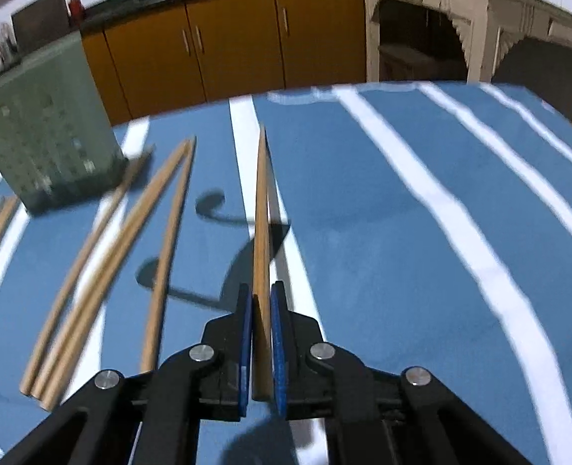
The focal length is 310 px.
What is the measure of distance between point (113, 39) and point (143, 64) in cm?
19.1

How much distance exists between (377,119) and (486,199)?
148 millimetres

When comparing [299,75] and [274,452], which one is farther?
[299,75]

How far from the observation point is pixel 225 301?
17.5cm

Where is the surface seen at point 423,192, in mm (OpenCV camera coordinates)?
(110, -30, 227)

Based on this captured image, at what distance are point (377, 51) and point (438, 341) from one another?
1389 mm

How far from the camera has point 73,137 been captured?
0.208 m

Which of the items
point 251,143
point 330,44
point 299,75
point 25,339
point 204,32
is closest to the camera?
point 25,339

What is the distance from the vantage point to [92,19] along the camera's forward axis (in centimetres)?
90.1

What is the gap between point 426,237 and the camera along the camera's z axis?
7.75 inches

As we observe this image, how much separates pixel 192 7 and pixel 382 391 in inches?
54.57

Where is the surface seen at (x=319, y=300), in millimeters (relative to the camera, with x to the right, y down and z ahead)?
(20, 39, 173)

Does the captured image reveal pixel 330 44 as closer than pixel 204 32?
No

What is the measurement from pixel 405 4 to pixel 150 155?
1.415 m

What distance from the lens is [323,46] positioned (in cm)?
122.6

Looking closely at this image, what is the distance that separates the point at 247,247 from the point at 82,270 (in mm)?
128

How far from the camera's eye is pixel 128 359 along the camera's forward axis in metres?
0.150

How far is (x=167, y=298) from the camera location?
7.02 inches

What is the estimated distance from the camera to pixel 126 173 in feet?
0.890

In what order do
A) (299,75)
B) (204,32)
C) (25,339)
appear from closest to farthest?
(25,339) < (204,32) < (299,75)

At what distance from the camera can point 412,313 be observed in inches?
6.35

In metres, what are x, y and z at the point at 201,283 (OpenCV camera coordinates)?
(-0.052, 0.032, 0.185)

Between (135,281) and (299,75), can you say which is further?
(299,75)
